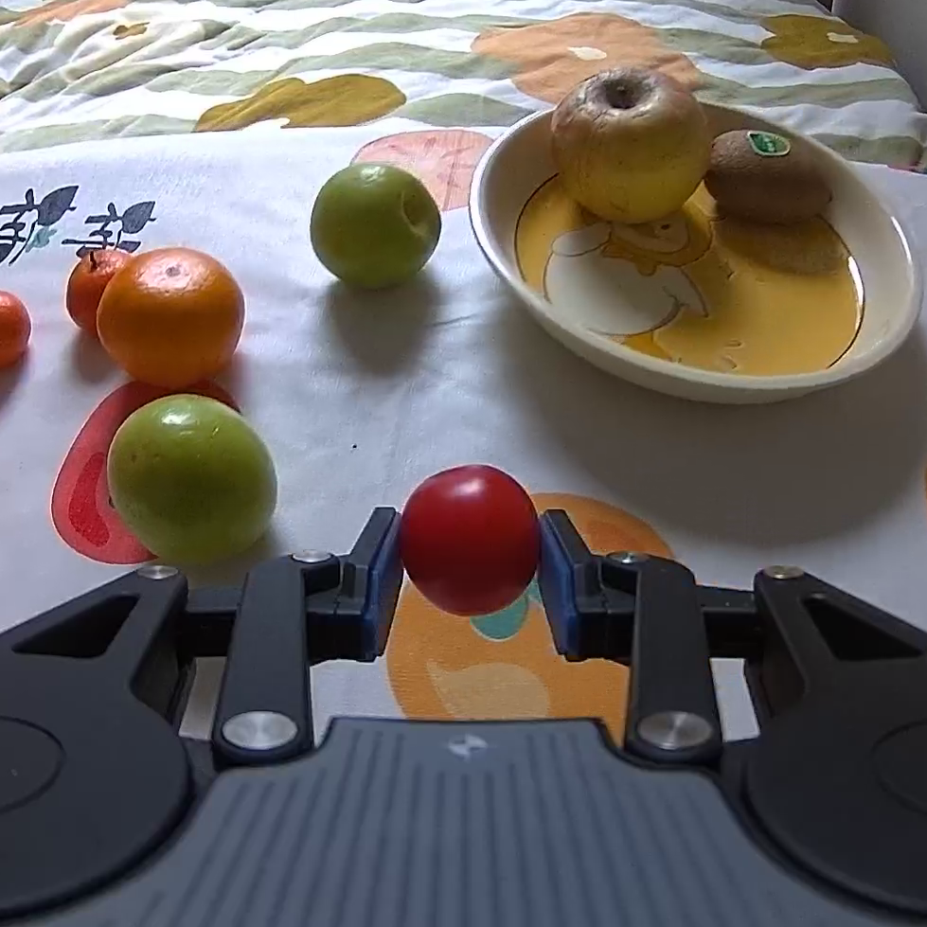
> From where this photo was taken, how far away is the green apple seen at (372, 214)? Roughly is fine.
~273 millimeters
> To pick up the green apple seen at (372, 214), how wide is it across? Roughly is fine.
~53 millimeters
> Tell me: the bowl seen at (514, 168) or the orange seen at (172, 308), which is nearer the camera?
the orange
